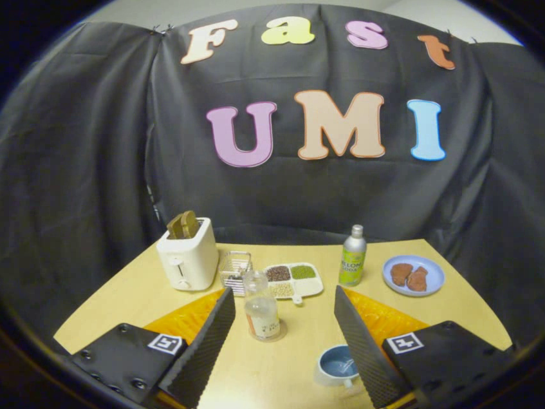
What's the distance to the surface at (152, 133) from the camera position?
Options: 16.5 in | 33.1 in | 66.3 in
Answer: 33.1 in
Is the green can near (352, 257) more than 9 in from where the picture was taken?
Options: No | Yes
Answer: Yes
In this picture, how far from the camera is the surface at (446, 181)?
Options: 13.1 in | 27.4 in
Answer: 27.4 in
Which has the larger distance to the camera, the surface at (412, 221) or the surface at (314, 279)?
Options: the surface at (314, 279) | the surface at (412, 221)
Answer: the surface at (412, 221)
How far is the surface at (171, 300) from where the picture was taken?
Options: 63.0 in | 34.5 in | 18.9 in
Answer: 18.9 in
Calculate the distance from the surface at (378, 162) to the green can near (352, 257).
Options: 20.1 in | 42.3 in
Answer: 20.1 in
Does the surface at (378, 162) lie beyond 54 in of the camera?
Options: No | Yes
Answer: No
